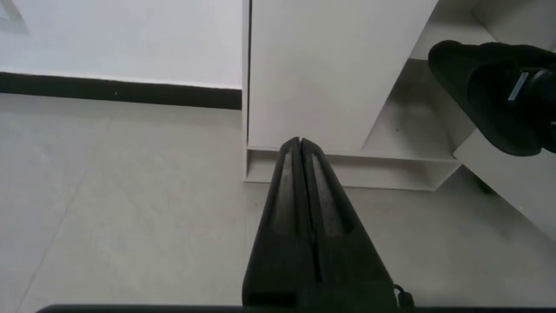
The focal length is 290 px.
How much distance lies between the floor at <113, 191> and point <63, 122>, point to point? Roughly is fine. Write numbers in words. two hundred twenty millimetres
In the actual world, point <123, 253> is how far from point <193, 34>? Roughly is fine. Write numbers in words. four hundred sixteen millimetres
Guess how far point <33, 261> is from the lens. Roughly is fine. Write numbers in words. four hundred fifty-eight millimetres
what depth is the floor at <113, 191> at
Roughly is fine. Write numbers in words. five hundred thirty-six millimetres
